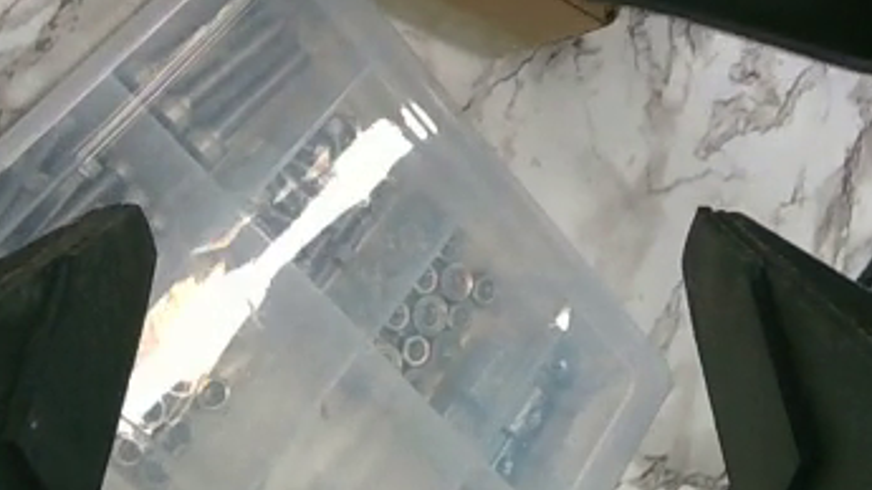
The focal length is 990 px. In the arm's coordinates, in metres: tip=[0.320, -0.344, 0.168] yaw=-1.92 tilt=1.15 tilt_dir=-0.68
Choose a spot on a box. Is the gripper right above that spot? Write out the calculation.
Box: pixel (393, 397)
Going straight down, the gripper lands at: (113, 254)
Error right in the image ~ 0.080 m
Error up in the image ~ -0.041 m
Image right, in the arm's axes = (cos(yaw), sin(yaw)) = (cos(-1.92), sin(-1.92)) = (-0.342, -0.940)
Image up, in the arm's axes = (-sin(yaw), cos(yaw)) = (0.940, -0.342)
Move = error right * image right + error up * image up = 0.080 * (-0.342, -0.940) + (-0.041) * (0.940, -0.342) = (-0.066, -0.061) m
New position = tip + move = (0.320, -0.344) + (-0.066, -0.061) = (0.254, -0.405) m
Length of the move = sqrt((-0.066)**2 + (-0.061)**2) = 0.090 m
Lined up (within 0.02 m)? 0.090 >= 0.02, so no
